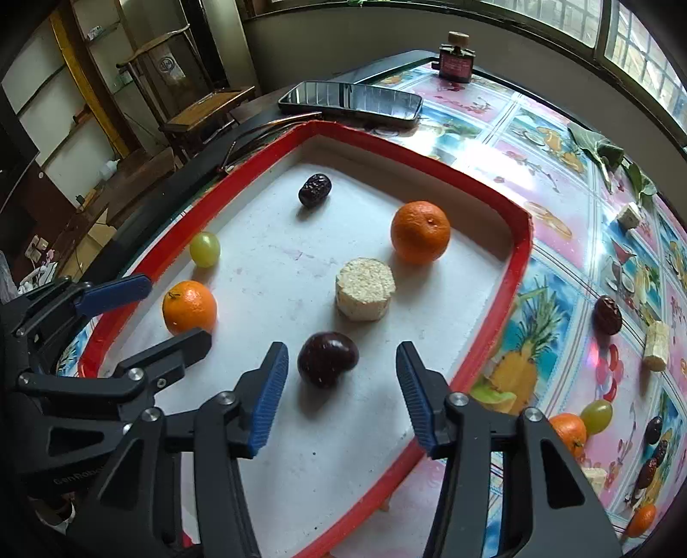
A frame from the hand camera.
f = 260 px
point x=435, y=420 depth estimate	7.0 centimeters
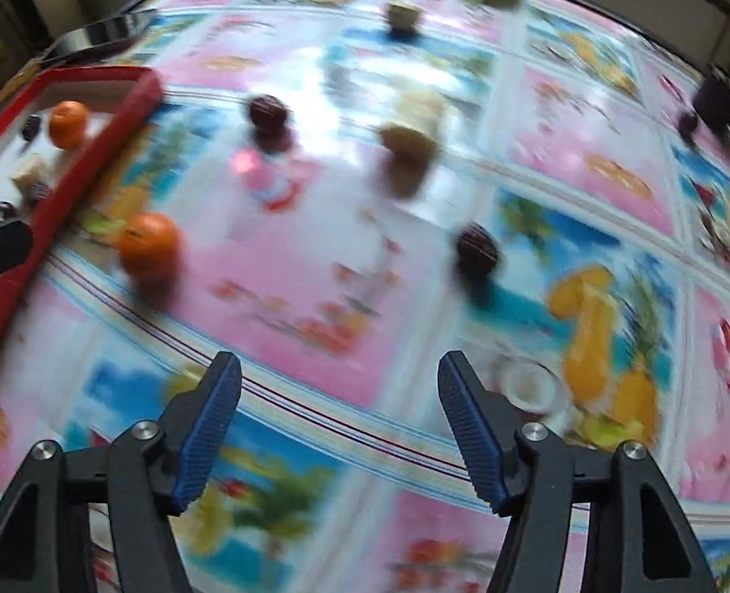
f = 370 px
point x=225, y=530 depth estimate	11.8 centimeters
